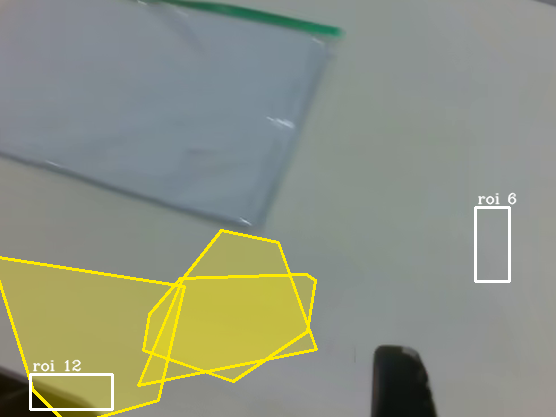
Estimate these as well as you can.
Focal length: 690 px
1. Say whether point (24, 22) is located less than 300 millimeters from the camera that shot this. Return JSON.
{"estimate": false}
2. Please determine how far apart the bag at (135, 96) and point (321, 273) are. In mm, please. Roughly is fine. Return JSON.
{"estimate_mm": 239}
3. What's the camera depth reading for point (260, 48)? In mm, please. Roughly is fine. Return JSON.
{"estimate_mm": 668}
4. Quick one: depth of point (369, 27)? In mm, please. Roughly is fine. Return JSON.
{"estimate_mm": 693}
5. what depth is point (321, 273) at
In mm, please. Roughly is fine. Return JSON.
{"estimate_mm": 539}
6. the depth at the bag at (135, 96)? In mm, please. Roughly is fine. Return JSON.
{"estimate_mm": 625}
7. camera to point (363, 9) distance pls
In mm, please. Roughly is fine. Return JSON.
{"estimate_mm": 707}
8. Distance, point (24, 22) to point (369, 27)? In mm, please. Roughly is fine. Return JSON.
{"estimate_mm": 337}
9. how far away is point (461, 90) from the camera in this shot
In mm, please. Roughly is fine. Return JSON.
{"estimate_mm": 652}
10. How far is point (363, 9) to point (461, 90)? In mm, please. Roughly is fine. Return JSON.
{"estimate_mm": 137}
